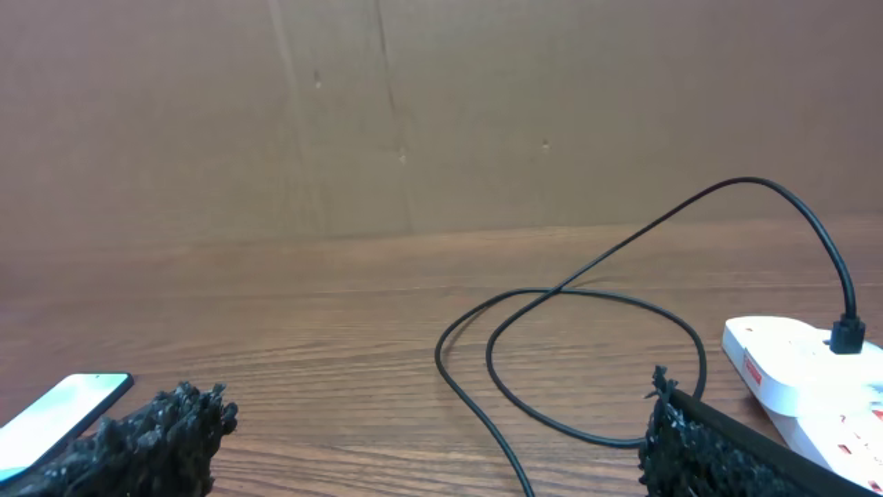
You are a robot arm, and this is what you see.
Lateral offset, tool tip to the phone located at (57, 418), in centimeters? 32.7 left
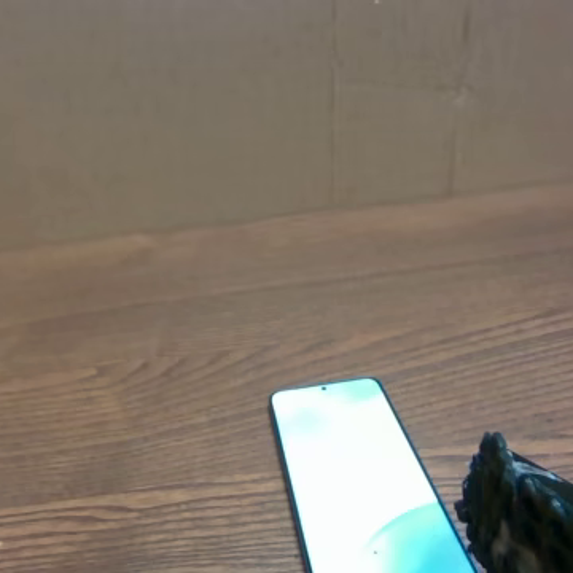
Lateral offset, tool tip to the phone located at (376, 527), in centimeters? 7.3 right
